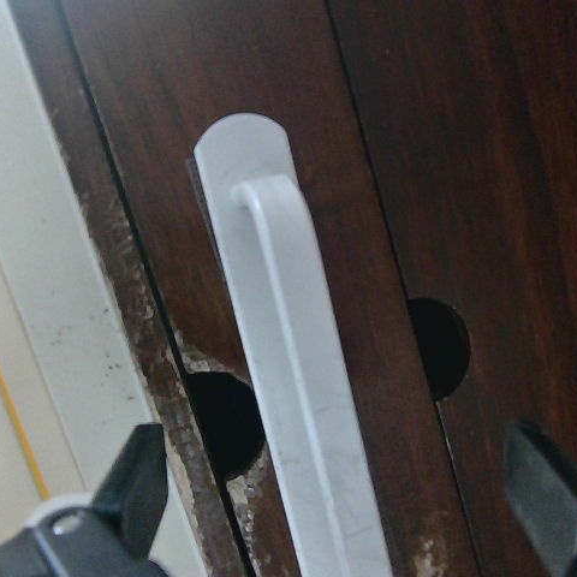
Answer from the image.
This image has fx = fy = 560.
distance, fingertips to the white handle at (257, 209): 6 centimetres
